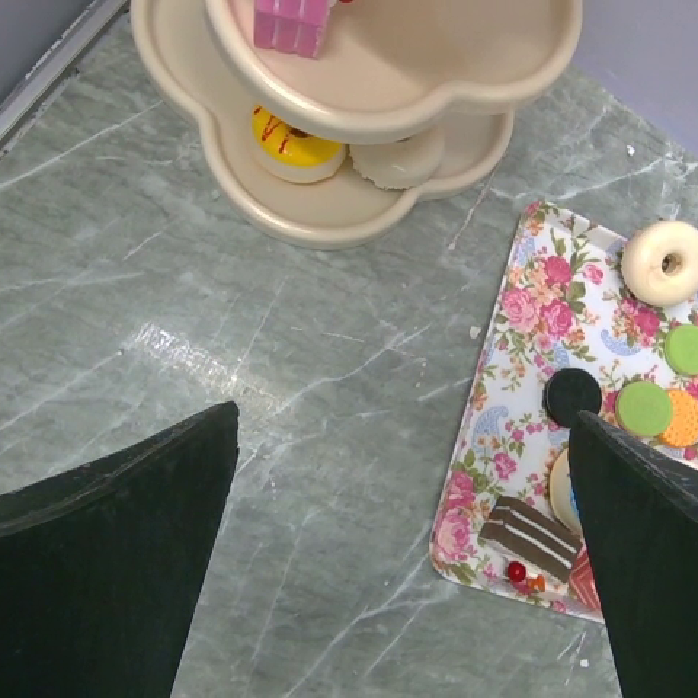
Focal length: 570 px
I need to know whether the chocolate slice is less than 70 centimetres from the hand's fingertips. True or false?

True

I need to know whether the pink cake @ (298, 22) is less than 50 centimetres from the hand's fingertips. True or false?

True

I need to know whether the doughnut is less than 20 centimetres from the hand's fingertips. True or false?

False

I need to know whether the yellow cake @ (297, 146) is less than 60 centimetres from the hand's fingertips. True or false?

True

